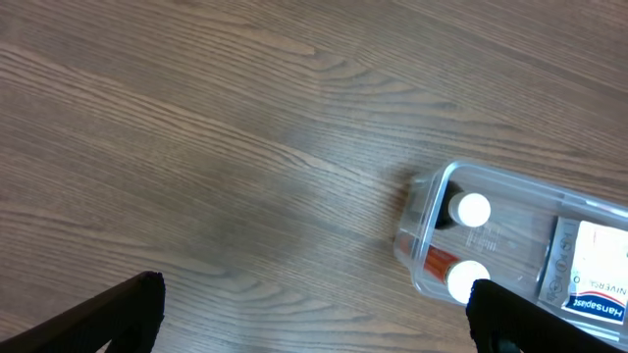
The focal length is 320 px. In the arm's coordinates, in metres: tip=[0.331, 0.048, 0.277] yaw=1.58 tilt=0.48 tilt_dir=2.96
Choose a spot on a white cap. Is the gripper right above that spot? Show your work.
White cap: at (467, 271)
Where the gripper would land: (291, 208)
Gap right in the image: about 0.146 m
Gap up in the image: about -0.041 m
Image right, in the arm's axes = (cos(yaw), sin(yaw)) = (cos(1.58), sin(1.58)) = (-0.009, 1.000)
Image up, in the arm's axes = (-sin(yaw), cos(yaw)) = (-1.000, -0.009)
Move = gap right * image right + gap up * image up = 0.146 * (-0.009, 1.000) + (-0.041) * (-1.000, -0.009) = (0.040, 0.146) m
Goal = tip + move = (0.331, 0.048) + (0.040, 0.146) = (0.371, 0.194) m
Length of the move = sqrt(0.040^2 + 0.146^2) = 0.151 m
Lined up (within 0.02 m)? 0.151 >= 0.02, so no
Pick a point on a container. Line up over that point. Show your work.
Container: at (506, 244)
Where the gripper would land: (291, 208)
Gap right in the image: about 0.273 m
Gap up in the image: about -0.046 m
Image right, in the arm's axes = (cos(yaw), sin(yaw)) = (cos(1.58), sin(1.58)) = (-0.009, 1.000)
Image up, in the arm's axes = (-sin(yaw), cos(yaw)) = (-1.000, -0.009)
Move = gap right * image right + gap up * image up = 0.273 * (-0.009, 1.000) + (-0.046) * (-1.000, -0.009) = (0.044, 0.273) m
Goal = tip + move = (0.331, 0.048) + (0.044, 0.273) = (0.375, 0.321) m
Length of the move = sqrt(0.044^2 + 0.273^2) = 0.277 m
Already lined up (within 0.02 m)? 0.277 >= 0.02, so no
